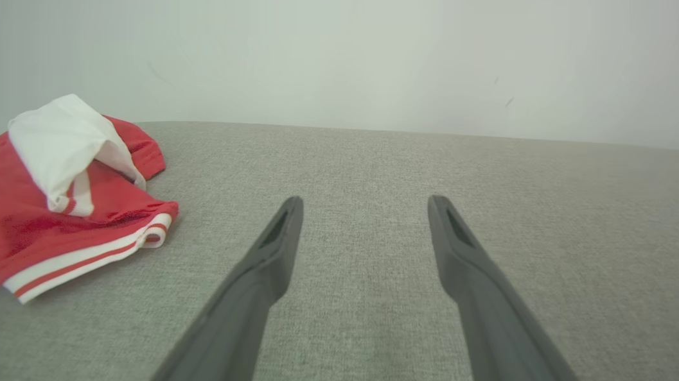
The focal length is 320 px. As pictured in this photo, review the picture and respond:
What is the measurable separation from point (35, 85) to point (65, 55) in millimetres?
89

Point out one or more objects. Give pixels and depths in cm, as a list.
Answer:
- pale wall (399, 36): 46.8 cm
- striped garment (34, 209): 18.5 cm

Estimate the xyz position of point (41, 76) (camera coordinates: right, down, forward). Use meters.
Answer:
(-0.492, -0.190, 0.530)

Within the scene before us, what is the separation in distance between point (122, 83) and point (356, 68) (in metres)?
0.384

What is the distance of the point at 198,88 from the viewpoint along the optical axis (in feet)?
1.732

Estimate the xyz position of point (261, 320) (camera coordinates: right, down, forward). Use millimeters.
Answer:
(-19, 32, 77)

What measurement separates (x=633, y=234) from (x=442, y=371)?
0.193 metres

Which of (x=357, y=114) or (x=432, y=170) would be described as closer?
(x=432, y=170)

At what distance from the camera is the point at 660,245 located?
203 millimetres

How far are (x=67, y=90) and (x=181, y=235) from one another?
1.700ft

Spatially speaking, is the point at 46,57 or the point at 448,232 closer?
the point at 448,232

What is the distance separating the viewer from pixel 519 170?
0.959 feet

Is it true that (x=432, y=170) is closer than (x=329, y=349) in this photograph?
No

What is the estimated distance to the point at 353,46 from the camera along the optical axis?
48.0cm

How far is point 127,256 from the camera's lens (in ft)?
0.622

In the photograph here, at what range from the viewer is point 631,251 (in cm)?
19.8

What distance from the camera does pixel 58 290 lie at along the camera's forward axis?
0.599ft

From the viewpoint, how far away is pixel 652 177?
0.287 m
